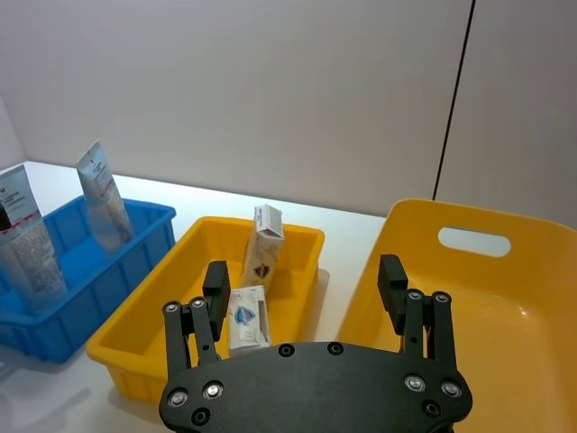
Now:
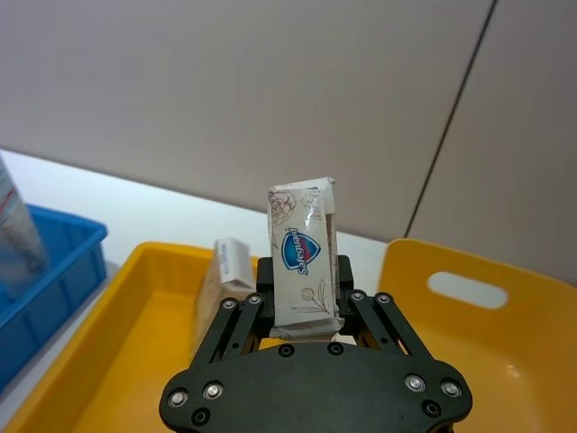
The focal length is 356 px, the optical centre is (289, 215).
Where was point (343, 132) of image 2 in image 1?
[360, 123]
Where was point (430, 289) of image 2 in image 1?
[441, 243]
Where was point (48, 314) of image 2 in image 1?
[135, 269]
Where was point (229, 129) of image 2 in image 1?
[267, 132]
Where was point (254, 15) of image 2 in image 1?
[279, 39]
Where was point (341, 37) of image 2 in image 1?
[348, 45]
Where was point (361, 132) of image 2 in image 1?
[375, 121]
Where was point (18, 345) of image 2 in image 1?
[117, 287]
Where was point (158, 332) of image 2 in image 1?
hidden
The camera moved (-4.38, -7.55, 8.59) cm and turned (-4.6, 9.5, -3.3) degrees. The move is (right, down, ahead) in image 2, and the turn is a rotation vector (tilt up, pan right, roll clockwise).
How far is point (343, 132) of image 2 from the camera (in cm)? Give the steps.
Match in image 1: (360, 123)
Lens distortion: small
Corrected for the turn = (360, 123) rotated by (4.6, -9.5, 3.3) degrees = (307, 97)
Parallax in x = 307 - 343 = -36 px
Pixels from centre = 307 - 289 = 18 px
Depth = (focal length * move right - pixels from centre * move ahead) / parallax = (356 * (-4.38) - 18 * 8.59) / (-36) = (-1559.28 - 154.62) / (-36) = -1713.9 / (-36) = 47.6 cm
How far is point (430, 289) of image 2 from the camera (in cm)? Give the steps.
Match in image 1: (441, 243)
Lens distortion: small
Corrected for the turn = (441, 243) rotated by (4.6, -9.5, 3.3) degrees = (374, 220)
Parallax in y = 220 - 289 = -69 px
Pixels from centre = 220 - 215 = 5 px
Depth = (focal length * move down - pixels from centre * move ahead) / parallax = (356 * (-7.55) - 5 * 8.59) / (-69) = (-2687.8 - 42.95) / (-69) = -2730.75 / (-69) = 39.6 cm
